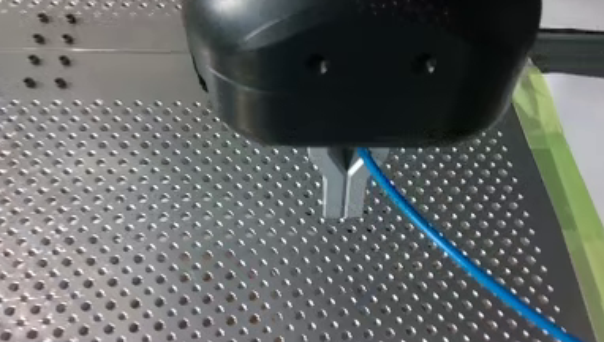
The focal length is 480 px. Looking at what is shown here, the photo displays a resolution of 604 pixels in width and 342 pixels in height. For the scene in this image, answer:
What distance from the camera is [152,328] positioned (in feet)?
1.33

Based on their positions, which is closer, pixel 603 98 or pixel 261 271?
pixel 261 271

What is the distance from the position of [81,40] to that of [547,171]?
0.54 meters

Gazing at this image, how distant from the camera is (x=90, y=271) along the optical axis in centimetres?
42.3

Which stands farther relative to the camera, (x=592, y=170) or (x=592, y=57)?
(x=592, y=57)

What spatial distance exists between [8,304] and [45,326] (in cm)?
3.7

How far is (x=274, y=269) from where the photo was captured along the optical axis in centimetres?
44.7

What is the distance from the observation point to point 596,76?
61.6cm

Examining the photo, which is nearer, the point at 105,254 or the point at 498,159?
the point at 105,254

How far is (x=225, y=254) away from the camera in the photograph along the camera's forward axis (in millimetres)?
446

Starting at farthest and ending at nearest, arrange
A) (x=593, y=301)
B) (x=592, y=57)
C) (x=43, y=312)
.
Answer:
(x=592, y=57) > (x=593, y=301) > (x=43, y=312)

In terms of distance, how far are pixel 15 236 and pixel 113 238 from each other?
0.272ft

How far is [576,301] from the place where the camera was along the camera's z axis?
0.47 metres

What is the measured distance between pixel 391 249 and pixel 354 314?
0.07m

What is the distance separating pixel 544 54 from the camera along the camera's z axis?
0.62m

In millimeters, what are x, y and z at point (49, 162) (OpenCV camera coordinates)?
(-242, -8, 467)

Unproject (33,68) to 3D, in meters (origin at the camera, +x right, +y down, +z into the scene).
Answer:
(-0.283, -0.108, 0.516)

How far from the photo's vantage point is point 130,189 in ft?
1.53

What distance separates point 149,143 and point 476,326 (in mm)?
364

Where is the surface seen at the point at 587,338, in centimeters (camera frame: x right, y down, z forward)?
(27.0, 15.8, 44.8)

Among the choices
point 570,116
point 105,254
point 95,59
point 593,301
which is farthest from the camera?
point 570,116

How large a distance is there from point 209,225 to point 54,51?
10.47 inches

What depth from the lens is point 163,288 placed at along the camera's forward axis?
42.3 centimetres
